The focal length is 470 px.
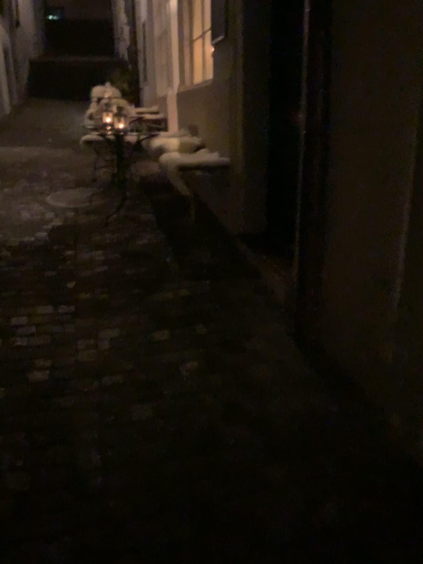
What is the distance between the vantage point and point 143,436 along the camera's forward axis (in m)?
1.78

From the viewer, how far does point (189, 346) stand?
7.60 feet

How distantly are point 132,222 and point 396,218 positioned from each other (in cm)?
286

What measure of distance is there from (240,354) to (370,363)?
0.62 m

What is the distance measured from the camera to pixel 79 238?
3.80 metres

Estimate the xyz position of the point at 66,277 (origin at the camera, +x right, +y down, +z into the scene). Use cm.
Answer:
(-94, 1, 309)

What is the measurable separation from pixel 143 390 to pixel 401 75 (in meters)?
1.52

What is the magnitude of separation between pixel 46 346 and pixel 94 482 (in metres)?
0.93

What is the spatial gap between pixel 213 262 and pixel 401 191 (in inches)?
70.9

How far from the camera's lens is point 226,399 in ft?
6.44

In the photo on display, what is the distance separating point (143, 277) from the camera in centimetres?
307

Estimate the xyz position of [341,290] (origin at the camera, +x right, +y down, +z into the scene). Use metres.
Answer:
(0.55, 0.06, 2.00)

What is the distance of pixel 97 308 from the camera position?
2707mm

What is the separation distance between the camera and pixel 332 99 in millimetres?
1906

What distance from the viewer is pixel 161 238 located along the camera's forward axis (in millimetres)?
3711

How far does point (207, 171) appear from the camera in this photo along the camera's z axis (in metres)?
3.93

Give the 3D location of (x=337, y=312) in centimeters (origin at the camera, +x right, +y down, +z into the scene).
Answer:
(55, 16, 206)
